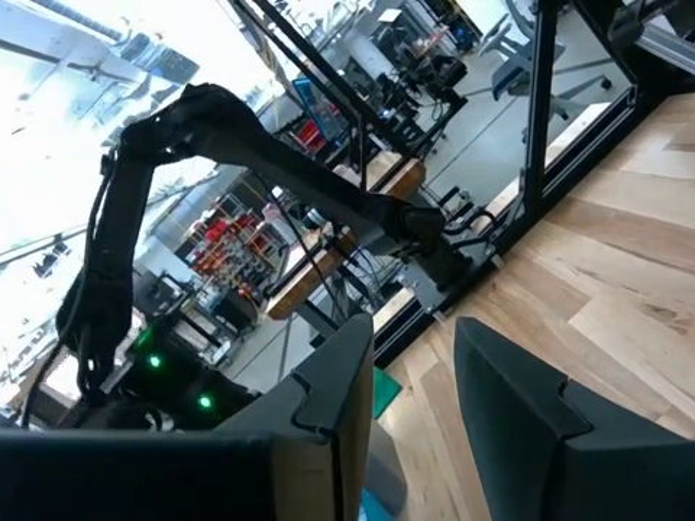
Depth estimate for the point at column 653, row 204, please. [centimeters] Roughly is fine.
46
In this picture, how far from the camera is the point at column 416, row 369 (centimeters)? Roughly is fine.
60
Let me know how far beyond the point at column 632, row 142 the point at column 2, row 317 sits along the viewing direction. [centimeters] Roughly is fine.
356
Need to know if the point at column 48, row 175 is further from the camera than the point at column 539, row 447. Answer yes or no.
Yes.
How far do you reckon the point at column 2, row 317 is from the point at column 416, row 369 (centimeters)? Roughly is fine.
468
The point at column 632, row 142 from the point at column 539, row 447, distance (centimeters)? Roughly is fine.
66
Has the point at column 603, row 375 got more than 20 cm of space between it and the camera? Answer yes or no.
Yes.
